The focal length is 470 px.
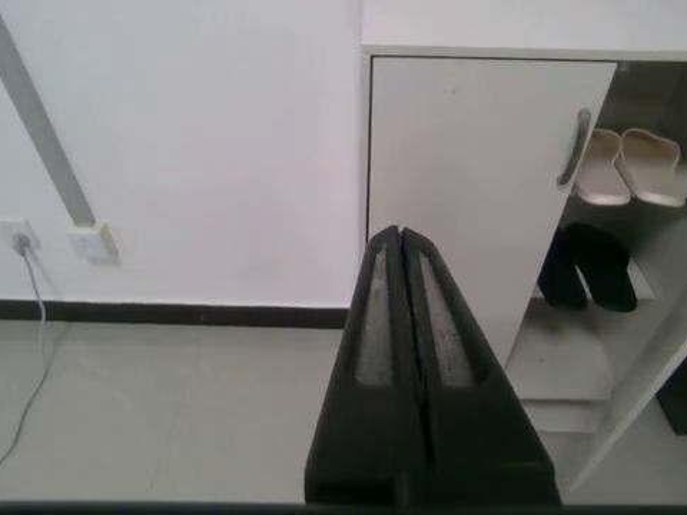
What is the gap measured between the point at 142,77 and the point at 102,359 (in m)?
0.63

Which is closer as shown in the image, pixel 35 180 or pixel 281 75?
pixel 281 75

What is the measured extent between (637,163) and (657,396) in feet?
1.89

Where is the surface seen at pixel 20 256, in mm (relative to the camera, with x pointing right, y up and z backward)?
(-667, 1, -993)

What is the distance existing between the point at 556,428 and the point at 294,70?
80.4 cm

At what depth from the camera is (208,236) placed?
92.9 cm

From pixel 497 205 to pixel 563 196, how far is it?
7.4cm

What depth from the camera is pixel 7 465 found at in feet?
2.90

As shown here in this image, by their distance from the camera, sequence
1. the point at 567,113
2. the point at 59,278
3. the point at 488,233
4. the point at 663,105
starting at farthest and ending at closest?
the point at 59,278, the point at 663,105, the point at 488,233, the point at 567,113

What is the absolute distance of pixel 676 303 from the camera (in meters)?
0.66

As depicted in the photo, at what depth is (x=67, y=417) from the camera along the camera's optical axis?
0.95m

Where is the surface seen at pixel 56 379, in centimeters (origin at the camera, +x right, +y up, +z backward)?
(-60.6, -25.9, -100.9)

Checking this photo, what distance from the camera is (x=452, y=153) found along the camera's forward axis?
48.3 centimetres

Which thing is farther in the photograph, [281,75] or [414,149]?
[281,75]

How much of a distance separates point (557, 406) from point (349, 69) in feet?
2.42

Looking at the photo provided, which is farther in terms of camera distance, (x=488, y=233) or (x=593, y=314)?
(x=593, y=314)

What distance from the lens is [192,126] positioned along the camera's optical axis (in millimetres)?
772

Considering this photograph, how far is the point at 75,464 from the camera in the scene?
881 mm

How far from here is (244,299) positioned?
104.7 centimetres

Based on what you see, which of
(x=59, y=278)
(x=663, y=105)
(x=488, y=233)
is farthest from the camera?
(x=59, y=278)

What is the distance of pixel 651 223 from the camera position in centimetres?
73.0

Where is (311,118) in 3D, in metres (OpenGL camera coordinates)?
(-0.051, 0.220, -0.750)

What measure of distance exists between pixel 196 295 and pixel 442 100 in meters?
0.76
